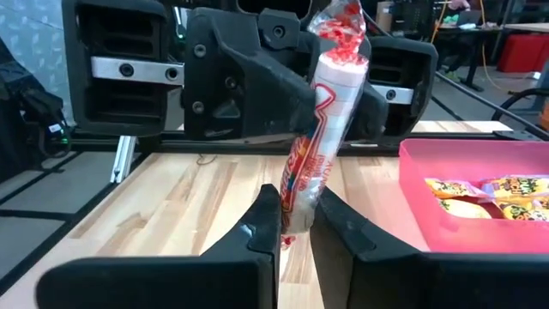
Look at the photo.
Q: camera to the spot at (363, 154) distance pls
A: 52.4 cm.
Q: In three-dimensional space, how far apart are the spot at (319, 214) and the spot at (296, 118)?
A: 3.3 cm.
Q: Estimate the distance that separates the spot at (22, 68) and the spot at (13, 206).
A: 181.2 cm.
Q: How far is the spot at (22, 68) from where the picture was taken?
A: 55.9 cm.
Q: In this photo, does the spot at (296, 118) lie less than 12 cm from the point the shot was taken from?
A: Yes.
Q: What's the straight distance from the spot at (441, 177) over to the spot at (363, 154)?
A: 13.3 cm.
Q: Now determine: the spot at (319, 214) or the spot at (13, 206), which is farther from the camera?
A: The spot at (13, 206).
